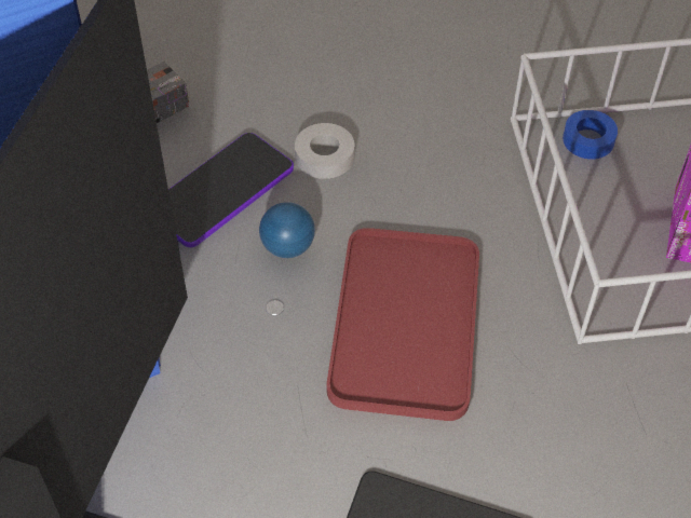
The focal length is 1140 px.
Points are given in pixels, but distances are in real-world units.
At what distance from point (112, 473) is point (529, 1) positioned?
0.78m

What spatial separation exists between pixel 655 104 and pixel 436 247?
0.32 meters

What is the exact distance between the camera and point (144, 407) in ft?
3.49

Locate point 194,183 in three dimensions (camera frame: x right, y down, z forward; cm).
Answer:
(-16.1, -8.0, 122.0)

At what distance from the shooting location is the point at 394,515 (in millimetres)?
991

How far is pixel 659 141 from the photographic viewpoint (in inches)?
50.02

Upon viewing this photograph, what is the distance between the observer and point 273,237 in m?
1.13

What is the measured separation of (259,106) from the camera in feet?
4.27

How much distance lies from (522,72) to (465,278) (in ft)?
0.79

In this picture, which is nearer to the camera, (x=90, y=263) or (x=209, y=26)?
(x=90, y=263)

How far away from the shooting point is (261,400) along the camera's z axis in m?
1.07

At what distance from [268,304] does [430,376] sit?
177 mm

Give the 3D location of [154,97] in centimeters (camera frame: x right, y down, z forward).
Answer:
(-21.1, -17.8, 125.7)

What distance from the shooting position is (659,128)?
4.207 feet

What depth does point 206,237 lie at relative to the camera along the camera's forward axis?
46.56 inches
